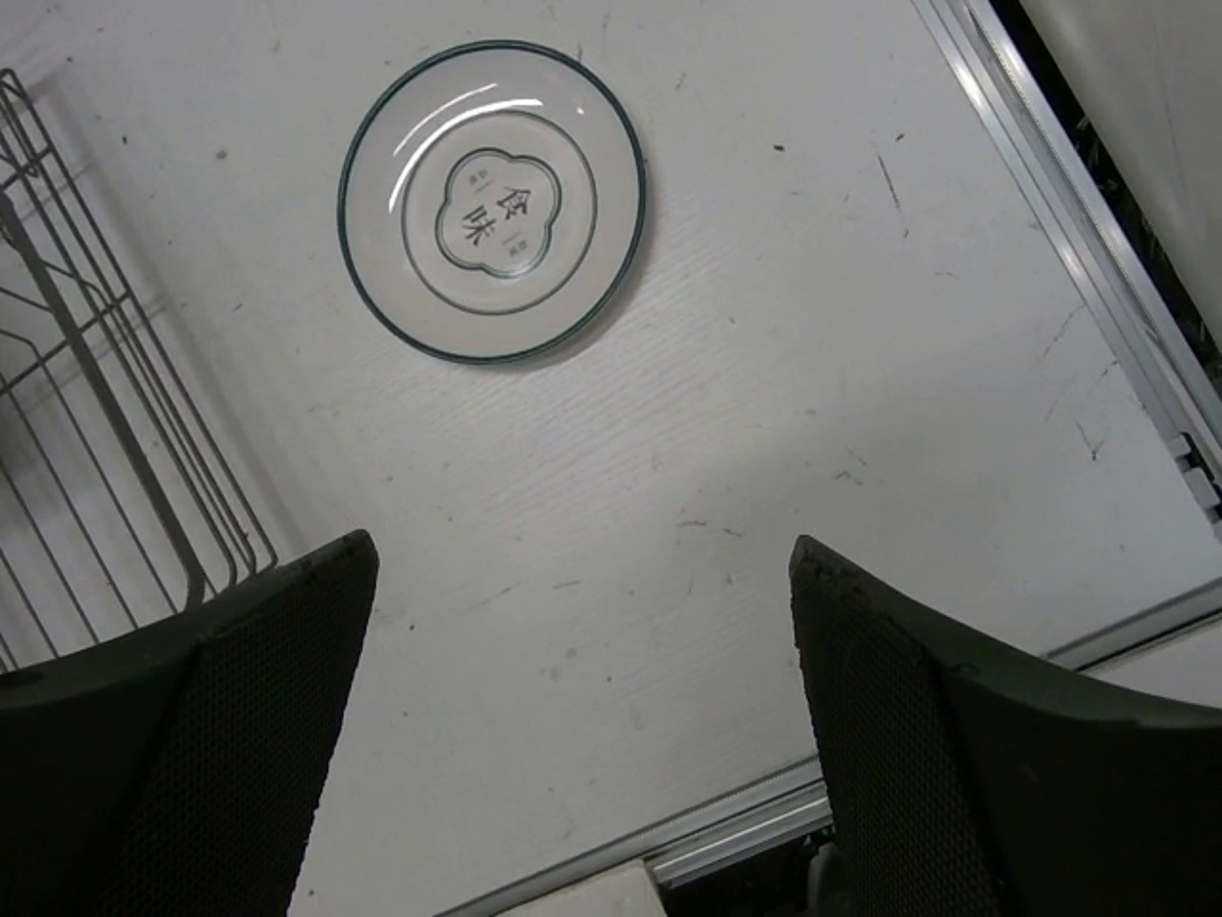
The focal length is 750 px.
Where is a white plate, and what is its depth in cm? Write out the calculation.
Position in the image: (493, 176)
Edge pixels: (491, 42), (491, 360)
Size in the image = 360 - 42 = 318 px
Actual size ≈ 18.4 cm
Distance = focal length × actual size / size in the image = 750 × 18.4 / 318 = 43.4 cm
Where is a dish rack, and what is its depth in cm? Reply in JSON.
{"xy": [128, 524], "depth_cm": 48.3}
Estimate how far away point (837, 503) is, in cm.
40.2
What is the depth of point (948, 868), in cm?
8.0
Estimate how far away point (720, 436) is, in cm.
41.2
